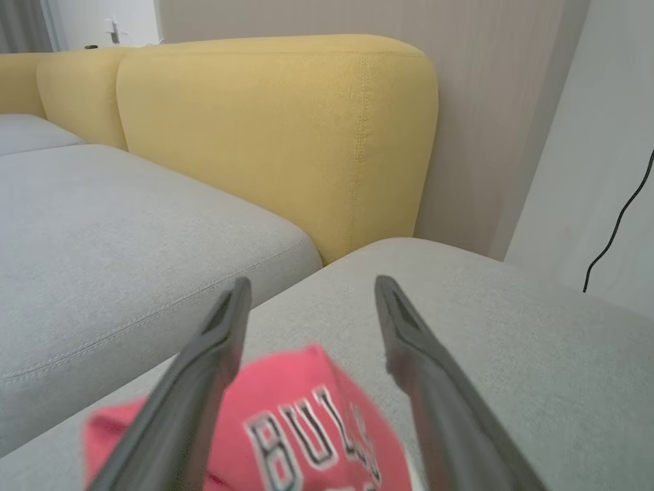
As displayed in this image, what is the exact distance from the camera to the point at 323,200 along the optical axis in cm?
67.4

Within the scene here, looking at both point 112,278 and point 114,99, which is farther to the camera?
point 114,99

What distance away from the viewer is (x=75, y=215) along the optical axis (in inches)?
22.98

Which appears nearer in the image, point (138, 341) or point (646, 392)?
point (646, 392)

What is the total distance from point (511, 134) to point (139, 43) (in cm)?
169.4

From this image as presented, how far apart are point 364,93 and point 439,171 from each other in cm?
33.3

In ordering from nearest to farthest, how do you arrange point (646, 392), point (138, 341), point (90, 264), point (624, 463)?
point (624, 463) < point (646, 392) < point (138, 341) < point (90, 264)

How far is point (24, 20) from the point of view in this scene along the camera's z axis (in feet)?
7.419

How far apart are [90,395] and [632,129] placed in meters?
1.106

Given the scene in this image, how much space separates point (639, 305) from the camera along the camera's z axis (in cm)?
81.2

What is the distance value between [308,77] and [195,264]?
1.304ft

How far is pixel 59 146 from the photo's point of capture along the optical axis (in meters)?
1.161

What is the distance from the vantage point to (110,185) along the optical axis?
73.9 cm

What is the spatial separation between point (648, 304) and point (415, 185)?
0.636m

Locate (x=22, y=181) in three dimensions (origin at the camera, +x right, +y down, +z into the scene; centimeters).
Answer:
(-72.9, -15.6, 74.8)

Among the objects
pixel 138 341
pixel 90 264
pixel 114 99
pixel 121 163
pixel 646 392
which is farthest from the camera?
pixel 114 99

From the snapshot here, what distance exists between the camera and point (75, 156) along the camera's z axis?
968mm

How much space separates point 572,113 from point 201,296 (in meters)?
0.916

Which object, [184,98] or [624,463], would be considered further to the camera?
[184,98]

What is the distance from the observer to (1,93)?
172.2cm

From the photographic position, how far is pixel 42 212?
0.595m

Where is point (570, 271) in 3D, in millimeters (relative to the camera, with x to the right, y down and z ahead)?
(650, 69, 902)

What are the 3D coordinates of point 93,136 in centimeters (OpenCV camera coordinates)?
(-102.8, -48.4, 141.7)
